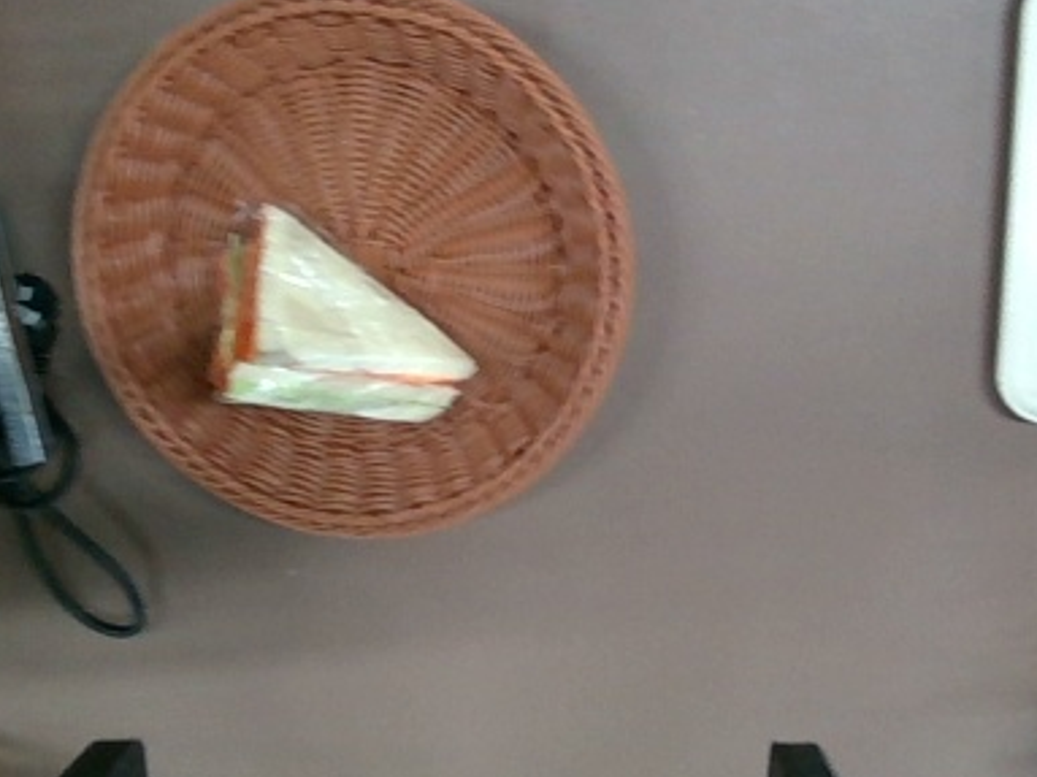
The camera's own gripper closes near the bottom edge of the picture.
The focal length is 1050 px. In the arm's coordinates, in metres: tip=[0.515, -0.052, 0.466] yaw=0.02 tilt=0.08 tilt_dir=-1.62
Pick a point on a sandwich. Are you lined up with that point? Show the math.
Sandwich: at (320, 334)
Spot straight below the gripper: (524, 316)
Offset right in the picture ~ -0.098 m
Offset up in the picture ~ 0.006 m
Picture right, in the arm's axes = (cos(yaw), sin(yaw)) = (cos(0.02), sin(0.02)) = (1.000, 0.020)
Picture up, in the arm's axes = (-sin(yaw), cos(yaw)) = (-0.020, 1.000)
Move = offset right * picture right + offset up * picture up = -0.098 * (1.000, 0.020) + 0.006 * (-0.020, 1.000) = (-0.098, 0.004) m
Goal = tip + move = (0.515, -0.052) + (-0.098, 0.004) = (0.417, -0.048) m
Length of the move = sqrt((-0.098)**2 + 0.004**2) = 0.098 m
Lined up (within 0.02 m)? 0.098 >= 0.02, so no
